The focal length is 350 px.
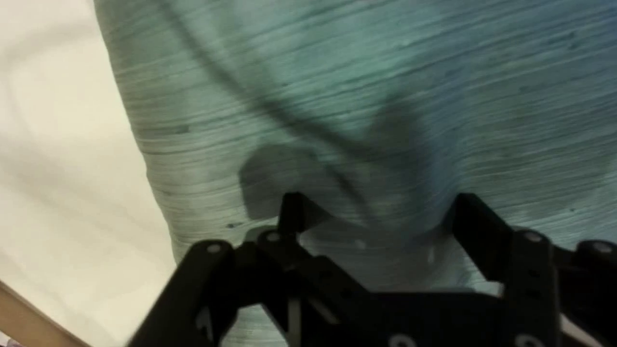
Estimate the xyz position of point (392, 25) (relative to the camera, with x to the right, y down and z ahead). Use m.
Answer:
(0.030, -0.055, 0.132)

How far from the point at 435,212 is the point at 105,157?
10.38 inches

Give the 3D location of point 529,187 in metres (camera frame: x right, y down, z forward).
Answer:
(0.101, 0.006, 0.163)

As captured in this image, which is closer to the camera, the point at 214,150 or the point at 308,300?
the point at 308,300

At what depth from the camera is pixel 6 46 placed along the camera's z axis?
26.3 cm

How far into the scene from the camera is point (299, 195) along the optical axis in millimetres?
155

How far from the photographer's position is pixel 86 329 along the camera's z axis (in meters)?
0.355

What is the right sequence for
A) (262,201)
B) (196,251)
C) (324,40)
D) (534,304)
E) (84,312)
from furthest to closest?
(84,312), (262,201), (324,40), (196,251), (534,304)

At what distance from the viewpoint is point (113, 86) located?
10.73 inches

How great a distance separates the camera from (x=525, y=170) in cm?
16.0

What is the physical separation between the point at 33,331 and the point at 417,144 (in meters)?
0.395

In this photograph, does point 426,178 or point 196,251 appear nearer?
point 196,251

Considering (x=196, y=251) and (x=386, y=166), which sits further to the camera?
(x=386, y=166)

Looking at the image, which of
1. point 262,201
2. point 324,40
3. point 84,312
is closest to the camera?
point 324,40

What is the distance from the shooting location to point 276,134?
15.0 centimetres

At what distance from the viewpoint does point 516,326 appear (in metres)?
0.073

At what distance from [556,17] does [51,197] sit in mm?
367

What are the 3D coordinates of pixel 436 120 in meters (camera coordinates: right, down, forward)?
(0.051, -0.022, 0.144)

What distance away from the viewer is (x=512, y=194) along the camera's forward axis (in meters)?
0.166

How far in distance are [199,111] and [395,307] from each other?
107mm

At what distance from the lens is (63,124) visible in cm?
28.3

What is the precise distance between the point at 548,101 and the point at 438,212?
6.5 cm

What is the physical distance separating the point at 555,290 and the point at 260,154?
0.369 feet
